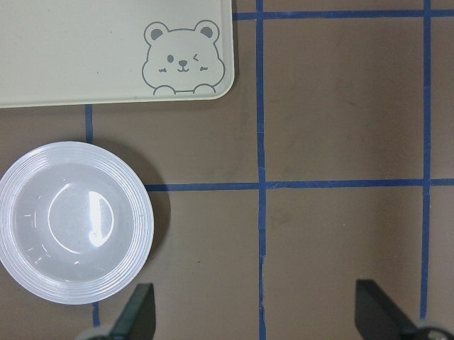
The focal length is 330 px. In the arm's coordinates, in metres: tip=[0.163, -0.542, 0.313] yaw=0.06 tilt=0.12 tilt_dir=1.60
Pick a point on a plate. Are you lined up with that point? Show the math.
Plate: at (76, 210)
Where the gripper would land: (237, 211)
Offset right in the picture ≈ -0.230 m
Offset up in the picture ≈ 0.007 m
Picture right, in the arm's axes = (cos(yaw), sin(yaw)) = (cos(0.06), sin(0.06)) = (0.998, 0.060)
Picture up, in the arm's axes = (-sin(yaw), cos(yaw)) = (-0.060, 0.998)
Move = offset right * picture right + offset up * picture up = -0.230 * (0.998, 0.060) + 0.007 * (-0.060, 0.998) = (-0.230, -0.007) m
New position = tip + move = (0.163, -0.542) + (-0.230, -0.007) = (-0.067, -0.549) m
Length of the move = sqrt((-0.230)^2 + (-0.007)^2) = 0.230 m
Lined up (within 0.02 m)? 0.230 >= 0.02, so no
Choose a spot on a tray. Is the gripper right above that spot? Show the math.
Tray: at (82, 51)
Where the gripper would land: (237, 211)
Offset right in the picture ≈ -0.211 m
Offset up in the picture ≈ 0.232 m
Picture right, in the arm's axes = (cos(yaw), sin(yaw)) = (cos(0.06), sin(0.06)) = (0.998, 0.060)
Picture up, in the arm's axes = (-sin(yaw), cos(yaw)) = (-0.060, 0.998)
Move = offset right * picture right + offset up * picture up = -0.211 * (0.998, 0.060) + 0.232 * (-0.060, 0.998) = (-0.224, 0.219) m
New position = tip + move = (0.163, -0.542) + (-0.224, 0.219) = (-0.061, -0.323) m
Length of the move = sqrt((-0.224)^2 + 0.219^2) = 0.313 m
Lined up (within 0.02 m)? 0.313 >= 0.02, so no
